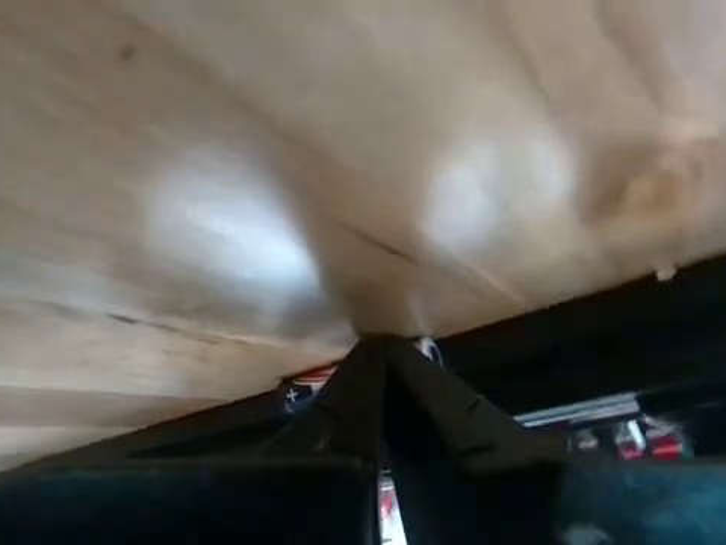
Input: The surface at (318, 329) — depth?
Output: It's about 9.4 centimeters away.
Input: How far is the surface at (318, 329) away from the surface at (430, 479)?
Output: Roughly 3.6 centimeters.
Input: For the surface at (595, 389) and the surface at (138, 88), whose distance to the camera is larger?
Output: It would be the surface at (595, 389).
